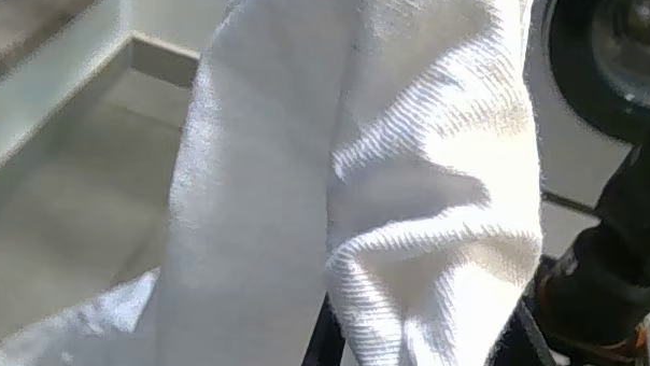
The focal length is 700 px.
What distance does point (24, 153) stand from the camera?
1230mm

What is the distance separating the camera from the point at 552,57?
1329mm

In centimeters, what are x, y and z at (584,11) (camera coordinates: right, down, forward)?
(46.4, -30.2, 127.3)

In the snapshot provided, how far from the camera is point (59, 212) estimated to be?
1.215 metres

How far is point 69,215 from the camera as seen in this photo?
1216 millimetres

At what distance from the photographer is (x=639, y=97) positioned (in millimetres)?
1345

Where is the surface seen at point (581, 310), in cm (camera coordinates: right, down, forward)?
(21.0, 10.4, 55.5)

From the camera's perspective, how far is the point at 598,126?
139.2cm

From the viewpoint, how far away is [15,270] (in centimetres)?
110.1

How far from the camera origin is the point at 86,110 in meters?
1.409

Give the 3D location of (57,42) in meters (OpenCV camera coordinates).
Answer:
(-0.457, -0.237, 1.265)

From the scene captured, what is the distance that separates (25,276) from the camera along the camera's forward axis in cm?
109.8
